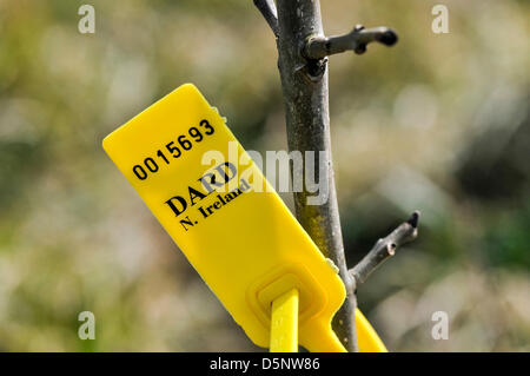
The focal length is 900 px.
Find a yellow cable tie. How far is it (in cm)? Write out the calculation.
Position in the image: (285, 323)
Edge pixels: (282, 351), (287, 291)
Span in the image = √((287 − 282)² + (351 − 291)²) = 60 px
Physical span ≈ 1.4 cm
Distance = focal length × physical span ÷ span in the image = 900 × 1.4 ÷ 60 = 21.0 cm
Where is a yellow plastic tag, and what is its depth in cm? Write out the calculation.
Position in the image: (226, 216)
Edge pixels: (141, 112), (335, 350)
Span in the image = √((335 − 141)² + (350 − 112)²) = 307 px
Physical span ≈ 7.2 cm
Distance = focal length × physical span ÷ span in the image = 900 × 7.2 ÷ 307 = 21.1 cm
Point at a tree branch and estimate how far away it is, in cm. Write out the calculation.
Position in the image: (349, 41)
Edge pixels: (303, 51), (395, 33)
Span in the image = √((395 − 303)² + (51 − 33)²) = 94 px
Physical span ≈ 1.9 cm
Distance = focal length × physical span ÷ span in the image = 900 × 1.9 ÷ 94 = 18.2 cm
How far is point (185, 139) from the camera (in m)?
0.211
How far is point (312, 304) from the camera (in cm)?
21.9
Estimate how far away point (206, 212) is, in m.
0.212
